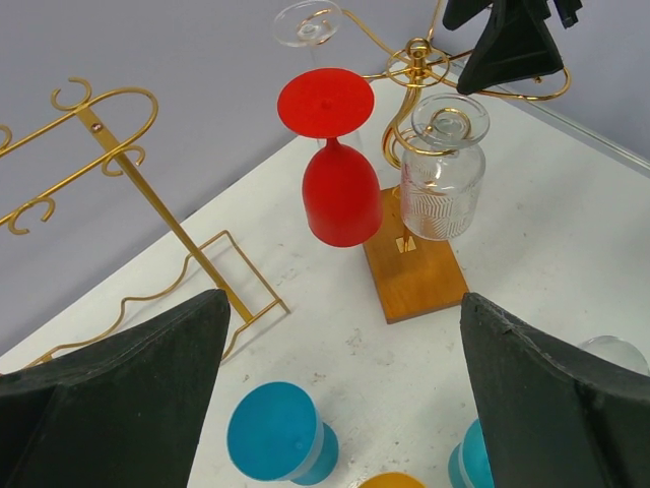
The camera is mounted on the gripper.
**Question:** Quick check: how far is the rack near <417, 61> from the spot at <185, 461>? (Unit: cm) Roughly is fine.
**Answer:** The straight-line distance between the rack near <417, 61> and the spot at <185, 461> is 37 cm.

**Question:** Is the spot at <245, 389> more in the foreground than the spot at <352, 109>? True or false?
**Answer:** False

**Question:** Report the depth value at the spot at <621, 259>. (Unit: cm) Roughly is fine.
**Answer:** The camera is separated from the spot at <621, 259> by 60 cm.

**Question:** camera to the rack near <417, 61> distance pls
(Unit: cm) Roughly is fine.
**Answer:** The distance between the lens and the rack near <417, 61> is 38 cm.

